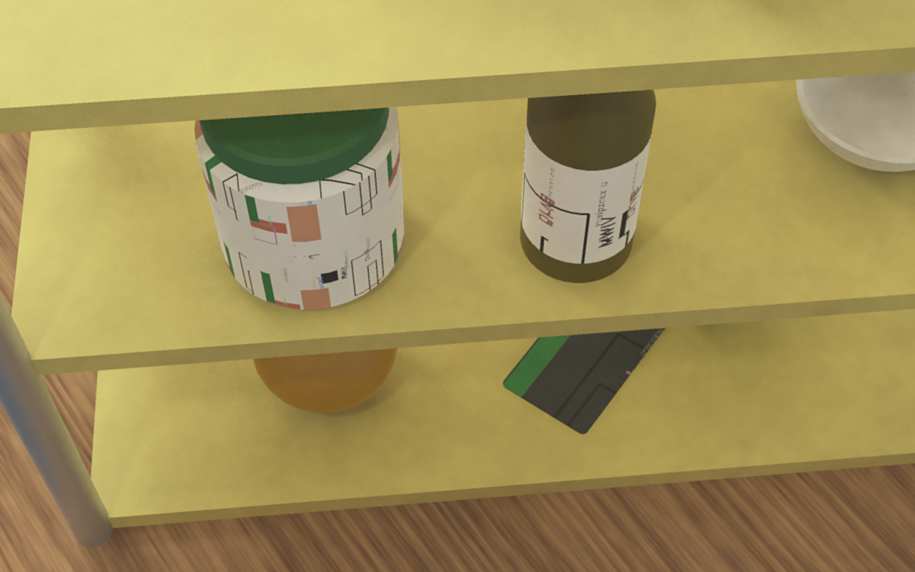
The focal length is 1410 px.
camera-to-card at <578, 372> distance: 0.77 meters.
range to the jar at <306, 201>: 0.54 meters.
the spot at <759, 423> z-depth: 0.75 meters.
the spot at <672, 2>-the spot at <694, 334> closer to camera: The spot at <672, 2>.
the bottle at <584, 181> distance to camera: 0.55 meters.
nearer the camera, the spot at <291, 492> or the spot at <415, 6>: The spot at <415, 6>.
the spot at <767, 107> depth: 0.67 meters.
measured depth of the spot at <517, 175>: 0.65 meters.
